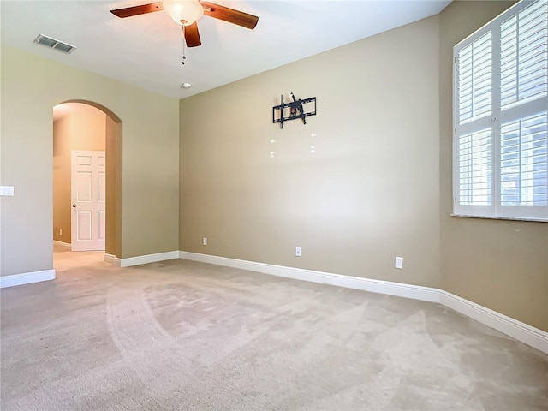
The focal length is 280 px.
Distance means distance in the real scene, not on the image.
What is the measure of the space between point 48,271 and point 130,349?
8.83 ft

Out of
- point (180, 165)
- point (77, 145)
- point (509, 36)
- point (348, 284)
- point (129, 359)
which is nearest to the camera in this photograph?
point (129, 359)

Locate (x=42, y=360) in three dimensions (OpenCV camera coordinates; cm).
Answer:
(-145, 97, 177)

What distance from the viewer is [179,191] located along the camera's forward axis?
17.2ft

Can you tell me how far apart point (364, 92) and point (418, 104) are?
2.02 ft

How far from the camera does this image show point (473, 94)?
2.43 metres

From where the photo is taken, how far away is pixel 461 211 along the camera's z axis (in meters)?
2.57

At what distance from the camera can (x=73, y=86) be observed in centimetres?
389

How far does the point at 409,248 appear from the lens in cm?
296

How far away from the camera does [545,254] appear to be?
1.90 m

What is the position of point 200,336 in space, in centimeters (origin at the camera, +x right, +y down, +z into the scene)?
(-54, 97, 208)

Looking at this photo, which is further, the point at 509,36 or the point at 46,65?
the point at 46,65

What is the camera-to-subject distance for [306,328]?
2.23 metres

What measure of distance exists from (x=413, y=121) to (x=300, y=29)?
1540 millimetres

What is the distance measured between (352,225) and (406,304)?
99 centimetres

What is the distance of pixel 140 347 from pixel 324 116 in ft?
10.00

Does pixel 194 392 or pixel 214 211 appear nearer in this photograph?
pixel 194 392

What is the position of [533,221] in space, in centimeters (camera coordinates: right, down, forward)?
(181, 11, 197)

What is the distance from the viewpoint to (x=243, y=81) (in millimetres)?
4305

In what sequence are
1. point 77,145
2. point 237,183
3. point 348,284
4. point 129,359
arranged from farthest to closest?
point 77,145 > point 237,183 > point 348,284 > point 129,359

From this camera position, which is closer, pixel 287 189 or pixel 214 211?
pixel 287 189

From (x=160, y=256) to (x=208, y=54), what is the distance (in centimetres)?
333

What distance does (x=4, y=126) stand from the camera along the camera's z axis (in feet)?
11.0
